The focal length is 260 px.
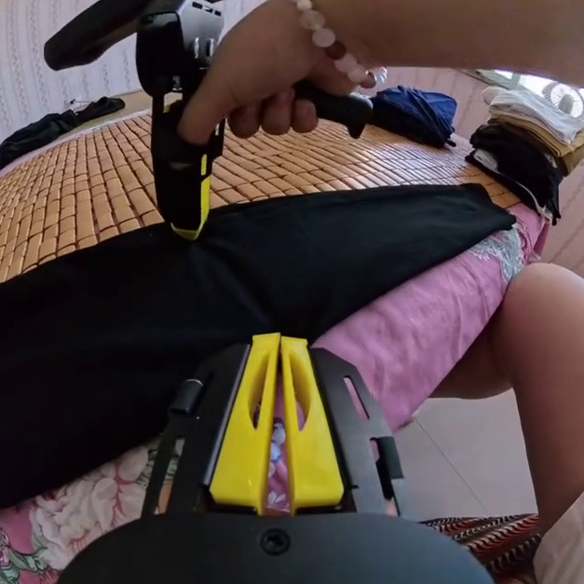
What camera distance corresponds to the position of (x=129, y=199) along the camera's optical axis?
0.311 metres

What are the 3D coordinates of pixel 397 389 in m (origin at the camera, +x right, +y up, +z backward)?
(0.088, -0.078, -0.195)

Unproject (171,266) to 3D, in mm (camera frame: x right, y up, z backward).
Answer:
(-104, 24, -216)

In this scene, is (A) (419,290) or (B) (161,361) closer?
(B) (161,361)

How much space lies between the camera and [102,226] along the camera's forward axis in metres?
0.264

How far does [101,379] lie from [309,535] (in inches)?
6.50

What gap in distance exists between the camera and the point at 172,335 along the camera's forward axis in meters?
0.171

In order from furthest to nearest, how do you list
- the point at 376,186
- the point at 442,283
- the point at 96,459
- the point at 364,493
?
the point at 376,186 → the point at 442,283 → the point at 96,459 → the point at 364,493

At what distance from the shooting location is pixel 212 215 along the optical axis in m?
0.277

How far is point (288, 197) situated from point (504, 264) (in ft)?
1.154

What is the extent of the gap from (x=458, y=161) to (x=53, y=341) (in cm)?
93.6

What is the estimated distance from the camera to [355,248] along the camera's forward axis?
259 millimetres

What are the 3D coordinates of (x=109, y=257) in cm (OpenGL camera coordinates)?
(-17.1, 3.9, -21.4)

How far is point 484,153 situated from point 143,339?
3.076 ft

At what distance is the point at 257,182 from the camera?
1.168ft

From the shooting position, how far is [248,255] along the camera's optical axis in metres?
0.233

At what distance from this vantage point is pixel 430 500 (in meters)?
0.570

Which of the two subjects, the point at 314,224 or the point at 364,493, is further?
the point at 314,224

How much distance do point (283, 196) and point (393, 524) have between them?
0.325m

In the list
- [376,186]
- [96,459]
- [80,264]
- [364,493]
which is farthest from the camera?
[376,186]

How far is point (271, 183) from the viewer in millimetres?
359

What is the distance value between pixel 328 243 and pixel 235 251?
90 millimetres

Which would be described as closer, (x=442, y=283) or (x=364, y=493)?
(x=364, y=493)
